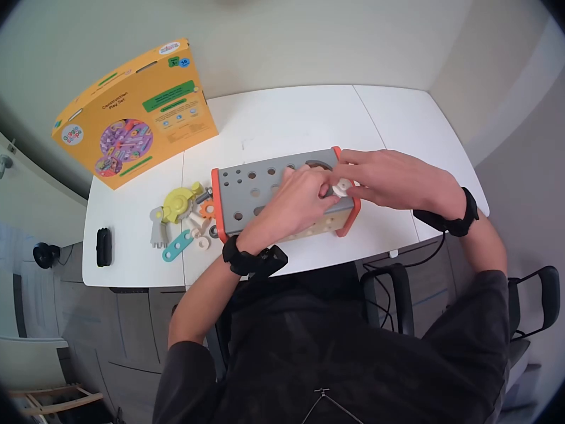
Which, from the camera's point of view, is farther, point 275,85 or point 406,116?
point 406,116

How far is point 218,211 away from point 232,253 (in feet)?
0.31

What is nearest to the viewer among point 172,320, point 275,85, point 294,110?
point 172,320

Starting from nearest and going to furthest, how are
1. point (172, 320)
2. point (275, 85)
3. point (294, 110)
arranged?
point (172, 320)
point (275, 85)
point (294, 110)

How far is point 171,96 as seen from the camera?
1.332ft

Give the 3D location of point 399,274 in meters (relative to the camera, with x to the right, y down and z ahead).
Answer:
(0.287, 0.155, 0.462)

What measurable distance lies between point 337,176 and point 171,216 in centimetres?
40.9

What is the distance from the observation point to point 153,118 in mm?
431

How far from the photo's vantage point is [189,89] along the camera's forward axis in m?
0.41

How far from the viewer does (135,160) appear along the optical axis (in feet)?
1.67

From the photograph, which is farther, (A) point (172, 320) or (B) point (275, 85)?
(B) point (275, 85)

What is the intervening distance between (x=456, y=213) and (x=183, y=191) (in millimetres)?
557

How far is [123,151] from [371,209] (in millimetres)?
686

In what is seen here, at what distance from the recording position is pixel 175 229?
508 mm

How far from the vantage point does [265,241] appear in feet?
0.94

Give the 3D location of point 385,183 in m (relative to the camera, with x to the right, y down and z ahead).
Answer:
(0.127, -0.035, 0.245)

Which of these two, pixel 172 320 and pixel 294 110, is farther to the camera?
pixel 294 110

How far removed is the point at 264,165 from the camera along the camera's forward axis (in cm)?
38.9

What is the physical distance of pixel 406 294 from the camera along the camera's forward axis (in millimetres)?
444

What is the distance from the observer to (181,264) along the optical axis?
0.48 m

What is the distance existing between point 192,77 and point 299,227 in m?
0.40

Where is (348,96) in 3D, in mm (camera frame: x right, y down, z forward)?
(241, -421, 684)

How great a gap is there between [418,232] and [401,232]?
56 millimetres
